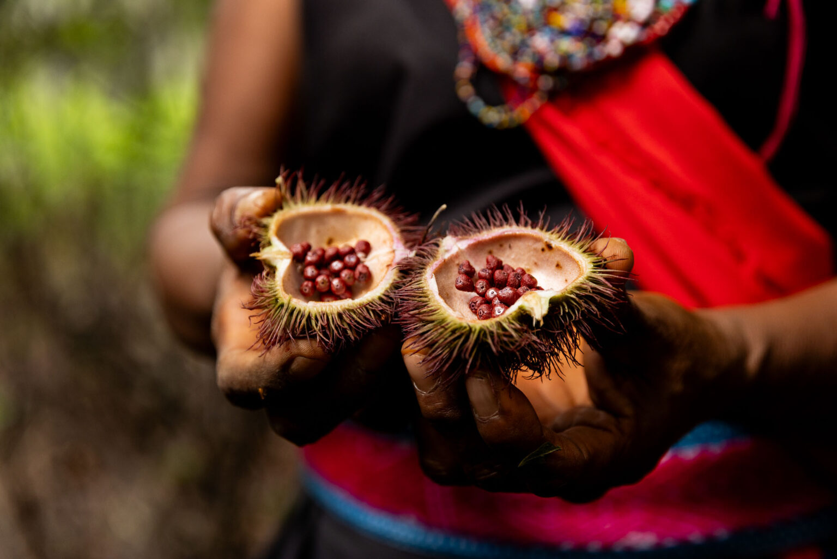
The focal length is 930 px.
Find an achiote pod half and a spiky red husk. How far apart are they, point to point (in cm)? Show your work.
Achiote pod half: at (512, 309), depth ≈ 25.2 cm
Spiky red husk: at (514, 329), depth ≈ 24.9 cm
Gap across the image ≈ 0.5 cm
Depth gap = 25.2 - 24.9 = 0.3 cm
Distance = sqrt(gap across the image^2 + depth gap^2) = sqrt(0.5^2 + 0.3^2) = 0.6 cm
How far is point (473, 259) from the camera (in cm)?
28.1
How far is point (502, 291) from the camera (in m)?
0.265
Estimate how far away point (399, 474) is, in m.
0.321
